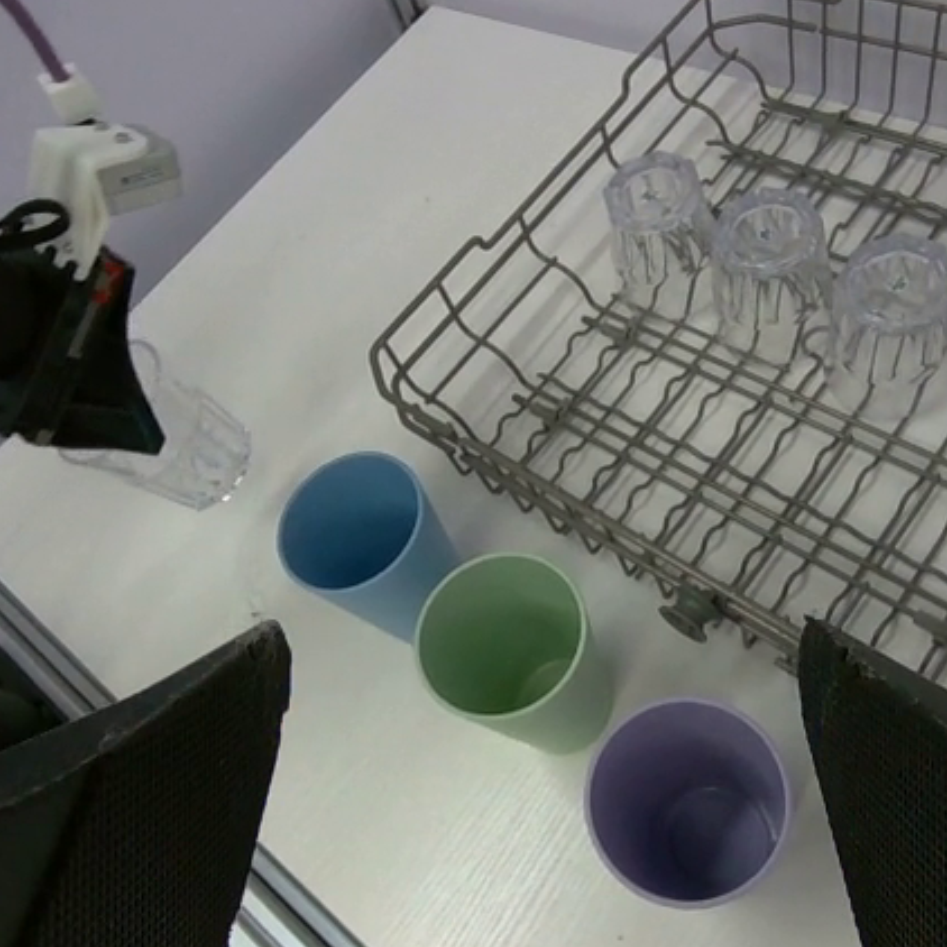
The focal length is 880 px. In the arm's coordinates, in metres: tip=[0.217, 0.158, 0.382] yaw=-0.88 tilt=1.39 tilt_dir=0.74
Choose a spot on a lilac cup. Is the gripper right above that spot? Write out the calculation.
Lilac cup: pixel (685, 793)
Where the gripper would land: (723, 897)
Gap right in the image ≈ -0.014 m
Gap up in the image ≈ 0.052 m
Image right, in the arm's axes = (cos(yaw), sin(yaw)) = (cos(-0.88), sin(-0.88)) = (0.637, -0.771)
Image up, in the arm's axes = (-sin(yaw), cos(yaw)) = (0.771, 0.637)
Move = gap right · image right + gap up · image up = -0.014 · (0.637, -0.771) + 0.052 · (0.771, 0.637) = (0.031, 0.044) m
New position = tip + move = (0.217, 0.158) + (0.031, 0.044) = (0.248, 0.202) m
Distance to move = √(0.031² + 0.044²) = 0.054 m
Lined up (within 0.02 m)? 0.054 ≥ 0.02, so no
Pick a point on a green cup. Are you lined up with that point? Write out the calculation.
Green cup: pixel (506, 658)
Where the gripper would land: (723, 897)
Gap right in the image ≈ -0.108 m
Gap up in the image ≈ 0.127 m
Image right, in the arm's axes = (cos(yaw), sin(yaw)) = (cos(-0.88), sin(-0.88)) = (0.637, -0.771)
Image up, in the arm's axes = (-sin(yaw), cos(yaw)) = (0.771, 0.637)
Move = gap right · image right + gap up · image up = -0.108 · (0.637, -0.771) + 0.127 · (0.771, 0.637) = (0.029, 0.164) m
New position = tip + move = (0.217, 0.158) + (0.029, 0.164) = (0.246, 0.322) m
Distance to move = √(0.029² + 0.164²) = 0.167 m
Lined up (within 0.02 m)? 0.167 ≥ 0.02, so no
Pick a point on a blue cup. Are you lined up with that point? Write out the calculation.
Blue cup: pixel (362, 539)
Where the gripper would land: (723, 897)
Gap right in the image ≈ -0.193 m
Gap up in the image ≈ 0.203 m
Image right, in the arm's axes = (cos(yaw), sin(yaw)) = (cos(-0.88), sin(-0.88)) = (0.637, -0.771)
Image up, in the arm's axes = (-sin(yaw), cos(yaw)) = (0.771, 0.637)
Move = gap right · image right + gap up · image up = -0.193 · (0.637, -0.771) + 0.203 · (0.771, 0.637) = (0.034, 0.278) m
New position = tip + move = (0.217, 0.158) + (0.034, 0.278) = (0.251, 0.436) m
Distance to move = √(0.034² + 0.278²) = 0.280 m
Lined up (within 0.02 m)? 0.280 ≥ 0.02, so no
